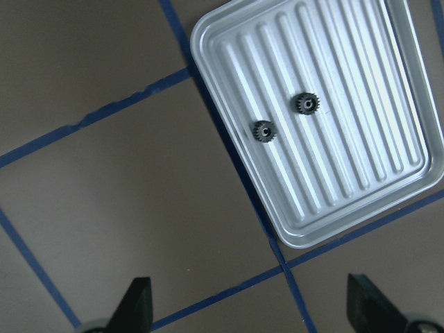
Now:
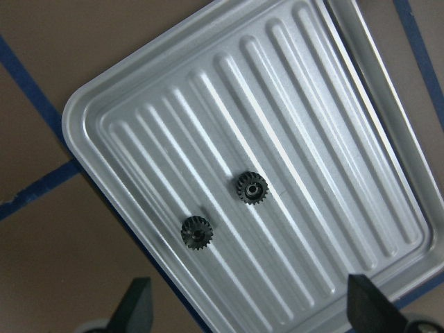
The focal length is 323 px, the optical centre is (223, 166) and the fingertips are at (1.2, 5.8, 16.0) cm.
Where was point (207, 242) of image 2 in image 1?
[270, 140]
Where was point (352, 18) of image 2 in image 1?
out of view
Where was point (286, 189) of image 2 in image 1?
[330, 109]
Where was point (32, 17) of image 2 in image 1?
out of view
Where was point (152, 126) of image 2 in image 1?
[245, 49]
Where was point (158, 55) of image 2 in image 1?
out of view
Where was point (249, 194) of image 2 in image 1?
[305, 107]
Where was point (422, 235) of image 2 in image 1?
[423, 160]
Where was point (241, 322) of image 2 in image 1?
[282, 207]
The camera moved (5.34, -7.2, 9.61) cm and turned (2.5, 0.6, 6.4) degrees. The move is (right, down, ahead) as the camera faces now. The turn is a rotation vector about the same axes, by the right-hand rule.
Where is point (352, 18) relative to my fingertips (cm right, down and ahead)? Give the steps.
In image 1: out of view, so can't triangulate
Depth by eye ≈ 21.1 cm
Right of the camera = (x − centre x) × depth ÷ focal length = (352 − 223) × 21.1 ÷ 323 = 8.4 cm
Down from the camera = (y − centre y) × depth ÷ focal length = (18 − 166) × 21.1 ÷ 323 = -9.7 cm
From the fingertips = (right, down, depth) − fingertips = (8.4, -9.7, 21.1) − (1.2, 5.8, 16.0) = (7.2, -15.5, 5.1) cm
Would closing now pinch that exact spot? no
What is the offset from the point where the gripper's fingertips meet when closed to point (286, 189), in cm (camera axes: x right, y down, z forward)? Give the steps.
In image 1: (330, 109)
Lens distortion: small
Corrected for the turn = (330, 109) rotated by (-2.5, -0.6, -6.4) degrees = (319, 112)
Parallax in y = 112 − 189 = -77 px
Pixels from centre = 112 − 166 = -54 px
Depth = (focal length × move down − pixels from centre × move ahead) ÷ parallax = (323 × (-7.2) − (-54) × 9.61) ÷ (-77) = (-2325.6 − (-518.94)) ÷ (-77) = -1806.66 ÷ (-77) = 23.5 cm
Right of the camera = (x − centre x) × depth ÷ focal length = (286 − 223) × 23.5 ÷ 323 = 4.6 cm
Down from the camera = (y − centre y) × depth ÷ focal length = (189 − 166) × 23.5 ÷ 323 = 1.7 cm
From the fingertips = (right, down, depth) − fingertips = (4.6, 1.7, 23.5) − (1.2, 5.8, 16.0) = (3.4, -4.1, 7.5) cm
Would closing now pinch that exact spot? no
